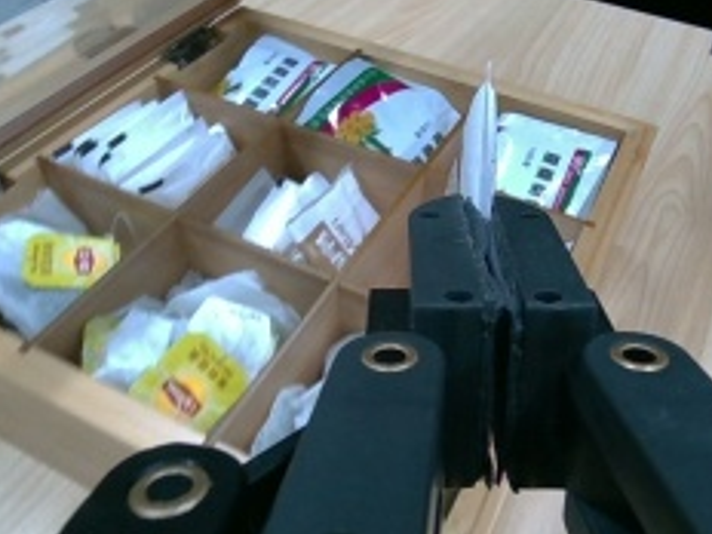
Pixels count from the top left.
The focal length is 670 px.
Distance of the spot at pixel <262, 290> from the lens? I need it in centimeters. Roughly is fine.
The camera is 24 centimeters from the spot at pixel <262, 290>.
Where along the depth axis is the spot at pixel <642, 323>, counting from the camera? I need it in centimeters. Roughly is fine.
It's roughly 30 centimeters from the lens.
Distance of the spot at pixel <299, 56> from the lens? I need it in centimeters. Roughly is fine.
Somewhere near 34 centimeters.
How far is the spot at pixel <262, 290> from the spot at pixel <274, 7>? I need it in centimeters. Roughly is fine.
They're about 36 centimeters apart.
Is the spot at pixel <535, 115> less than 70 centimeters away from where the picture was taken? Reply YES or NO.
YES
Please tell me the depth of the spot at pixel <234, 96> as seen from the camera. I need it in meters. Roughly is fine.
I'd estimate 0.32 meters.
